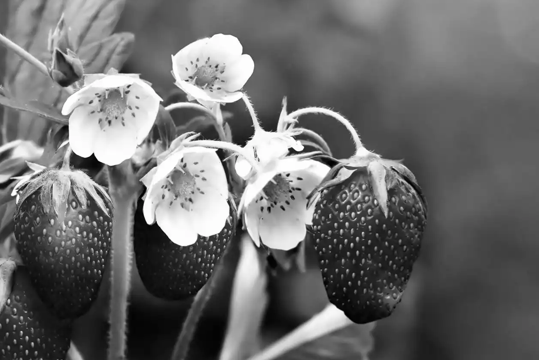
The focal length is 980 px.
From this photo, how wide is the strawberry at pixel (367, 234)? Roughly 20 millimeters.
From this photo, how wide is the white flower at pixel (110, 116)? Roughly 19 millimeters.
I need the length of the strawberry at pixel (367, 234). Roughly 31 millimeters.
Please report the distance between the lens and the strawberry at pixel (367, 234). Roughly 180 millimeters.
